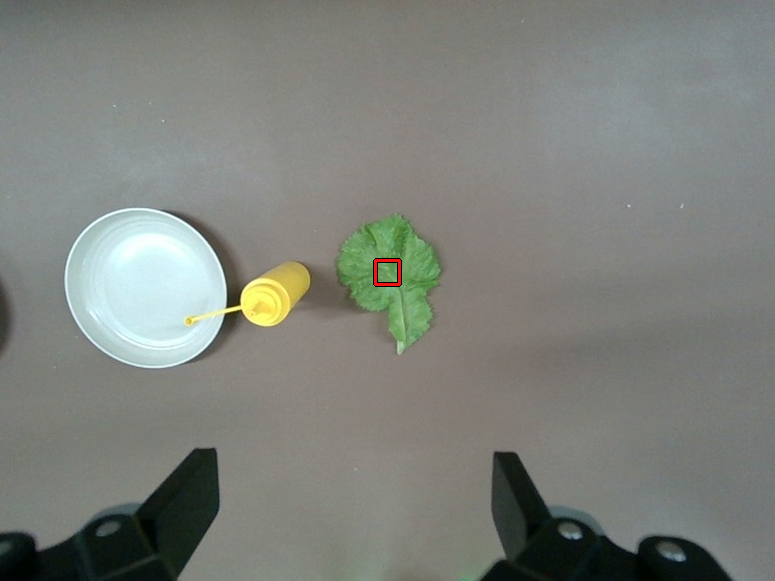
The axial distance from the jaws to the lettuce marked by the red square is 41.1 cm.
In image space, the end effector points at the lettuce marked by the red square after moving up.
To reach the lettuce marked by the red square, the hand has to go right.
